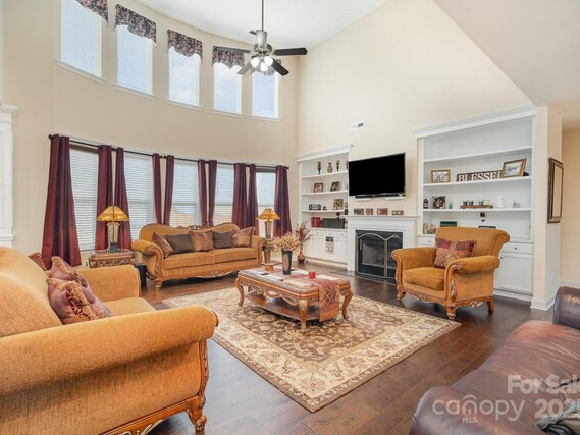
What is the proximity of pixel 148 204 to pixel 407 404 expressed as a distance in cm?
534

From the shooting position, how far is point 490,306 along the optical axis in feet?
11.9

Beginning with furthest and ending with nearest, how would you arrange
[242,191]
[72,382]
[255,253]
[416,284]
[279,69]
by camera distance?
1. [242,191]
2. [255,253]
3. [279,69]
4. [416,284]
5. [72,382]

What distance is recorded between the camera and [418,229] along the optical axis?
521 cm

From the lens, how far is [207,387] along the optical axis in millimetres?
2078

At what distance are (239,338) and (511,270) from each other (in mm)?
3927

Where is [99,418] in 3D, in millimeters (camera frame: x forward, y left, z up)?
(1339, 883, -929)

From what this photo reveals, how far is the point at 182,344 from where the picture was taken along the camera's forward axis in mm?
1503

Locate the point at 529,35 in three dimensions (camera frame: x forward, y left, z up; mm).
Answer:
(2416, -1959, 1494)

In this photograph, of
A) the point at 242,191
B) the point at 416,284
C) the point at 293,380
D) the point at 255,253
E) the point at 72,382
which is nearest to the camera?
the point at 72,382

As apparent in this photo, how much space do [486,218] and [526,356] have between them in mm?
3791

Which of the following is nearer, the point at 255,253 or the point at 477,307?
the point at 477,307

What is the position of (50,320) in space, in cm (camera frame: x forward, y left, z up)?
(130, 108, -46)

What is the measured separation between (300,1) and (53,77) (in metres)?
4.31

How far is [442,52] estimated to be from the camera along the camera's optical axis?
4.89 m

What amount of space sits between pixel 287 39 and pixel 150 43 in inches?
117

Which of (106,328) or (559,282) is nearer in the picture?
(106,328)

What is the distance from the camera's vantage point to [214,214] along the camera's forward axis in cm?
651

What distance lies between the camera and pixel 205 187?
620 cm

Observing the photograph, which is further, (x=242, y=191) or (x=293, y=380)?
(x=242, y=191)

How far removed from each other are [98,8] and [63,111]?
1824mm

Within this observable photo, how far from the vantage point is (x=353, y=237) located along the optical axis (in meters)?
6.08

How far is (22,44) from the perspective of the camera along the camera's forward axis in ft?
13.0
